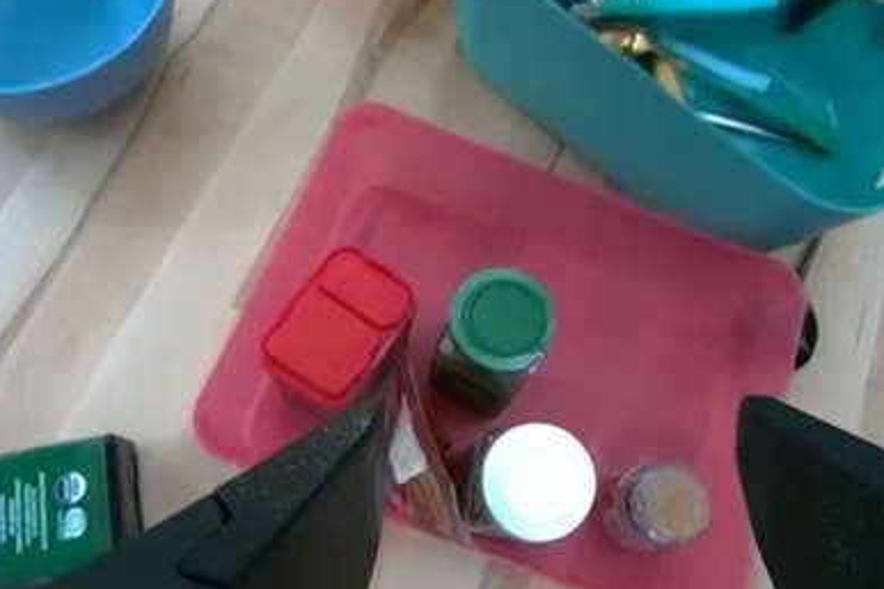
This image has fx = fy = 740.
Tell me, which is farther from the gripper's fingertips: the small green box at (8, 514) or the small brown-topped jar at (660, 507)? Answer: small green box
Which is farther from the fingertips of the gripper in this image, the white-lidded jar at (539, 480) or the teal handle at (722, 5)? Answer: teal handle
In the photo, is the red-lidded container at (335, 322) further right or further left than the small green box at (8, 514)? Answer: right
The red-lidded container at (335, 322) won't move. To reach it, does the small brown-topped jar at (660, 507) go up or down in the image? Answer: up
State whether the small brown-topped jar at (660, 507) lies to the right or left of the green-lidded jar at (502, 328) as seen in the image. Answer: right
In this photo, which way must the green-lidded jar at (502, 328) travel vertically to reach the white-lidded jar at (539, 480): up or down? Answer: down
